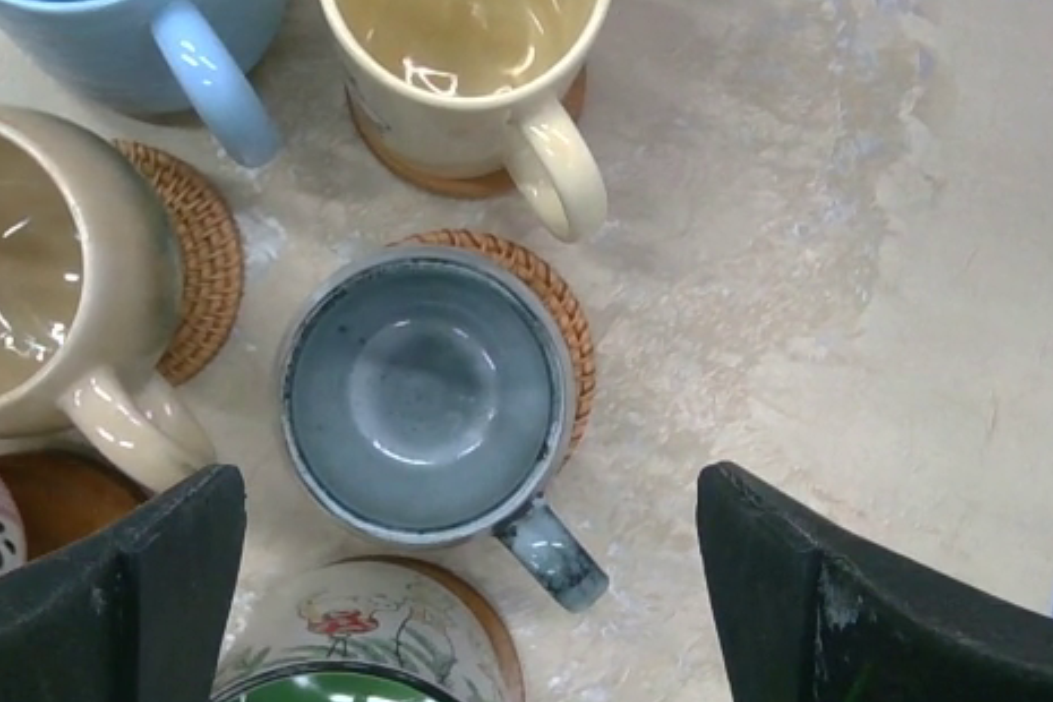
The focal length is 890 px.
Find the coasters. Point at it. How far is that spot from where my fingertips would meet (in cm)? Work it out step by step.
Where the fingertips would meet: at (470, 479), depth ≈ 15.0 cm
Coasters: at (202, 261), depth ≈ 32.9 cm
Forward = object depth − fingertip depth = 32.9 − 15.0 = 17.9 cm
Right of the fingertips ≈ -10.1 cm
Down from the fingertips ≈ -6.2 cm
Distance = √(forward² + right² + down²) = √(17.9² + (-10.1)² + (-6.2)²) = 21.5 cm
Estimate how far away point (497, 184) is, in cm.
33.3
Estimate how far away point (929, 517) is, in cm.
35.3
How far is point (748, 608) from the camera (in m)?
0.123
